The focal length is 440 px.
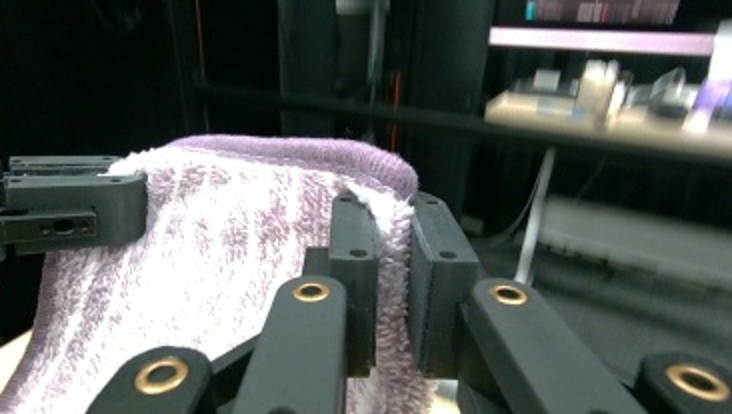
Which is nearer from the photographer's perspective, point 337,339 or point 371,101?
point 337,339

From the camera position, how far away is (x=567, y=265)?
179.0 centimetres

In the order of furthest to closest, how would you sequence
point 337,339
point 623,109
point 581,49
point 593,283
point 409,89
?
point 409,89, point 593,283, point 581,49, point 623,109, point 337,339

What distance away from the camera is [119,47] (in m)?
1.174

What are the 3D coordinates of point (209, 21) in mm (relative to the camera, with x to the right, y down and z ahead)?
(-461, -546, 1256)

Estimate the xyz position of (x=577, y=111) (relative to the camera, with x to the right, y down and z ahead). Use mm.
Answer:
(490, -224, 1031)

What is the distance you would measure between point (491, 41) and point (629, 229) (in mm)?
732

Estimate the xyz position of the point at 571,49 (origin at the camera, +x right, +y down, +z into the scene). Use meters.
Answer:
(0.599, -0.463, 1.297)

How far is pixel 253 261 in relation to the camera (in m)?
0.135

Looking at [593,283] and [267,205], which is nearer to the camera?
[267,205]

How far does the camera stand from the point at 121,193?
5.56 inches

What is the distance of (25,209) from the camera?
130 mm

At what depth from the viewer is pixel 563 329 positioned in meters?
0.065

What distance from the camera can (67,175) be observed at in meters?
0.148

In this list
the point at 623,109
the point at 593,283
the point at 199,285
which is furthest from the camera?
the point at 593,283

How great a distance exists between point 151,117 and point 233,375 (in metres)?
1.440

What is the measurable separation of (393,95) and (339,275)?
195.8cm

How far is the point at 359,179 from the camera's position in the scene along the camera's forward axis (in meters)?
0.119

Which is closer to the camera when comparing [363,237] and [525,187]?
[363,237]

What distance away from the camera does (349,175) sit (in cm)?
12.2

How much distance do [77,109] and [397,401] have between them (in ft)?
4.383

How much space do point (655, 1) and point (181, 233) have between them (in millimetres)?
1434
